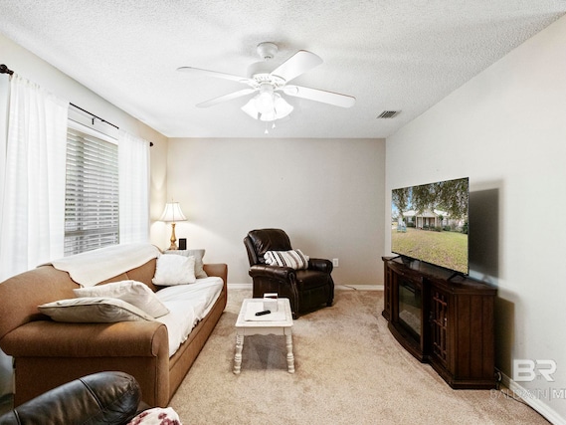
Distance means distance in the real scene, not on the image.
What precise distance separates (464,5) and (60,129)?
304 cm

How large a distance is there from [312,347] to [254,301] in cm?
71

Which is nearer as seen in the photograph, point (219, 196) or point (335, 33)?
point (335, 33)

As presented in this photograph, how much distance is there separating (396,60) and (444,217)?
52.8 inches

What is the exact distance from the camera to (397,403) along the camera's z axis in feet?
6.10

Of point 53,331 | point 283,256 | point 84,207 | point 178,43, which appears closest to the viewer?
point 53,331

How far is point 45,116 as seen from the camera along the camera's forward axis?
2.28 meters

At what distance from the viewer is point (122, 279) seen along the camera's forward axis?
2.66 m

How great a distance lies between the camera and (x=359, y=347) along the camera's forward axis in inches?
104

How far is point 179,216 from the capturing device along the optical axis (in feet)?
14.1

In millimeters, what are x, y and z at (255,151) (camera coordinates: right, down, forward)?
(-450, -995, 4695)

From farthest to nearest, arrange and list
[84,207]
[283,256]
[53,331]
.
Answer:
1. [283,256]
2. [84,207]
3. [53,331]

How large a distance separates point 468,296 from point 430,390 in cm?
73

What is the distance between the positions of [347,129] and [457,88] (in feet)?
5.39

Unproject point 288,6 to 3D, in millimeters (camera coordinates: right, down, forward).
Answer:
(37, -1186, 1639)

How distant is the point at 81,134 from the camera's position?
294 centimetres

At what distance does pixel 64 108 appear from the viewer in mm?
2480

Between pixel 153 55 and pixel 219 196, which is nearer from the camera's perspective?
pixel 153 55

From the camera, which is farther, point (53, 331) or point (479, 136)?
point (479, 136)

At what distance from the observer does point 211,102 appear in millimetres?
2367

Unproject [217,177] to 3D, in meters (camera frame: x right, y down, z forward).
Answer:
(-1.07, -0.57, 4.70)

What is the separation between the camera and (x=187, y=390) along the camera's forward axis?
2.03 m

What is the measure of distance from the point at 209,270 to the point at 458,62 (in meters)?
3.27
